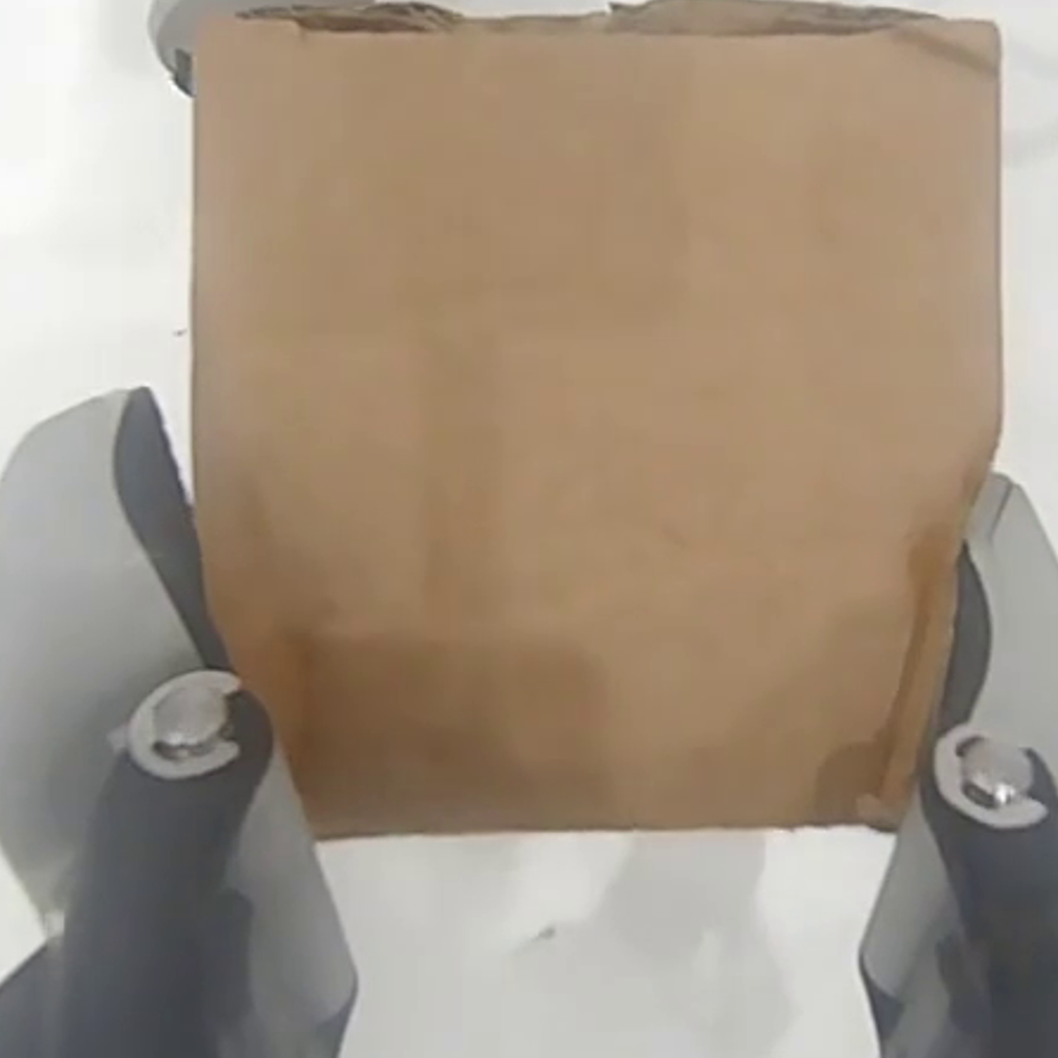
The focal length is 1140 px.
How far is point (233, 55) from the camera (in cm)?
11.5
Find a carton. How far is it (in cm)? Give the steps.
Pixel: (594, 385)
Endpoints: (593, 16), (600, 829)
Size in pixels = √((600 - 593)² + (829 - 16)²) = 813 px
Physical size ≈ 8.5 cm
Depth = focal length × physical size / size in pixels = 1140 × 8.5 / 813 = 11.9 cm
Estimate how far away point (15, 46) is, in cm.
22.6
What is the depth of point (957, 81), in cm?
11.9
